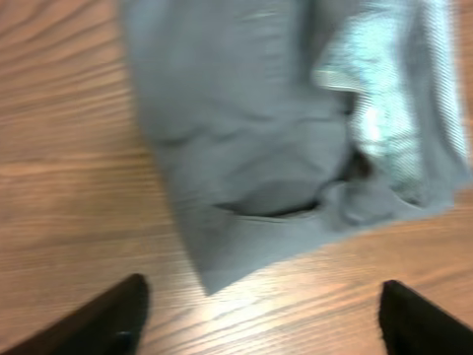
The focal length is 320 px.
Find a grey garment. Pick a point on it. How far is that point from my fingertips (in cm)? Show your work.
Where the fingertips would meet: at (262, 291), depth ≈ 9.5 cm
Grey garment: at (277, 191), depth ≈ 30.5 cm
Forward = object depth − fingertip depth = 30.5 − 9.5 = 21.0 cm
Right of the fingertips ≈ 1.2 cm
Down from the fingertips ≈ -2.1 cm
Total distance = √(forward² + right² + down²) = √(21.0² + 1.2² + (-2.1)²) = 21.1 cm
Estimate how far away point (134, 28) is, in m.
0.253
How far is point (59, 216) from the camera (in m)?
0.280
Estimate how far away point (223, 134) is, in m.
0.284
